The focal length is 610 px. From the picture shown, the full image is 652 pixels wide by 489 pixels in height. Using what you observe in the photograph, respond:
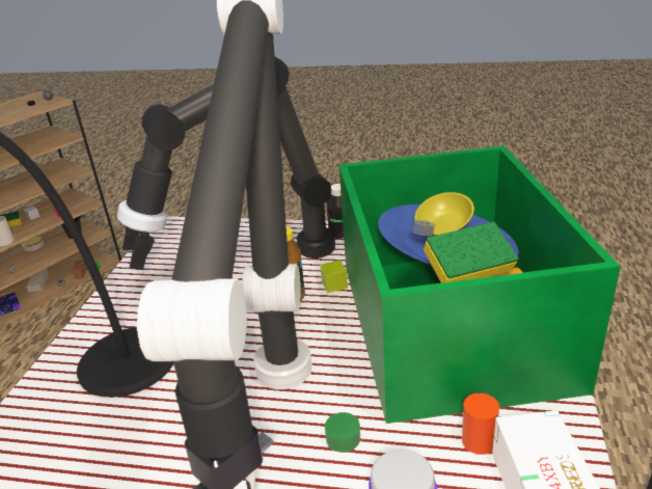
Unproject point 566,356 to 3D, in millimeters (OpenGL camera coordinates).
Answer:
(325, -151, -826)

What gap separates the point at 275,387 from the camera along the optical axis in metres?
0.920

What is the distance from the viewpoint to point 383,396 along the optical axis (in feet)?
2.762

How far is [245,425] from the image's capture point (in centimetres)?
56.0

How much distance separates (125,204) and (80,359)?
268mm

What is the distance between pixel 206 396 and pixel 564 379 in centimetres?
54.4

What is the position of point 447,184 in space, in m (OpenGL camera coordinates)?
(0.222, 0.109, -1.111)

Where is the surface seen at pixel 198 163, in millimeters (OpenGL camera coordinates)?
(-125, 79, -601)

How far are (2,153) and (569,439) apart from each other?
240.1cm

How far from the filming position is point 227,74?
2.192 feet

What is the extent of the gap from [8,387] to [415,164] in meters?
1.815

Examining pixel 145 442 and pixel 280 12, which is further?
pixel 145 442

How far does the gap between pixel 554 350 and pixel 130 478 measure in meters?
0.588

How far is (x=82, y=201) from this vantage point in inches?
106.69

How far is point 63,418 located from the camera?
2.976 feet

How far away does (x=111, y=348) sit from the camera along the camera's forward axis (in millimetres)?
1010

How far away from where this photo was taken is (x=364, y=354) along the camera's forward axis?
3.210 ft

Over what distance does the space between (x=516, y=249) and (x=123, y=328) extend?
68.6cm

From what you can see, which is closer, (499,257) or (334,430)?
(334,430)

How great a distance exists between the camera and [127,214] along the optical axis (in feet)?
3.375
